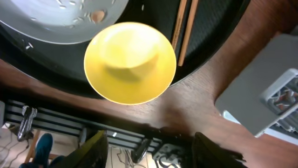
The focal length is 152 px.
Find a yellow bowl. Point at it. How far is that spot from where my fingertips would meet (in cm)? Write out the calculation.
Where the fingertips would meet: at (147, 139), depth ≈ 9.5 cm
Yellow bowl: at (130, 63), depth ≈ 24.5 cm
Forward = object depth − fingertip depth = 24.5 − 9.5 = 15.0 cm
Right of the fingertips ≈ -2.7 cm
Down from the fingertips ≈ -6.8 cm
Total distance = √(forward² + right² + down²) = √(15.0² + (-2.7)² + (-6.8)²) = 16.7 cm
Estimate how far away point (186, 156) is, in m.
0.367
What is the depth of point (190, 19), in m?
0.213
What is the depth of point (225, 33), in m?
0.220
